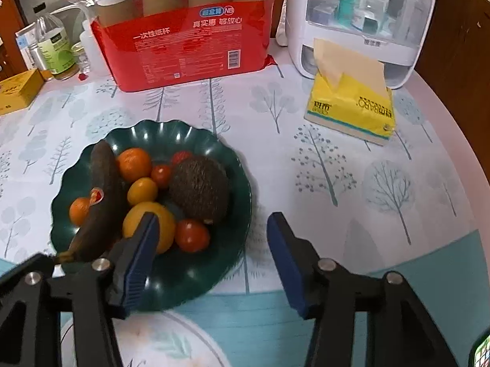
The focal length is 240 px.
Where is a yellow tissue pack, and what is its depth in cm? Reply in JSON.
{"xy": [352, 103], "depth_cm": 28.7}
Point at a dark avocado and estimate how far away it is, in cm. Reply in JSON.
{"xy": [200, 190], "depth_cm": 22.5}
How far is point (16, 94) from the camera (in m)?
0.409
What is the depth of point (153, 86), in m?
0.411
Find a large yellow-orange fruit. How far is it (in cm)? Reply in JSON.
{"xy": [168, 226], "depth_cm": 21.9}
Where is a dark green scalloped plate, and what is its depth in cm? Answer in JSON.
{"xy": [196, 274], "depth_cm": 21.5}
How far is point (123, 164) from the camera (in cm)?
26.8
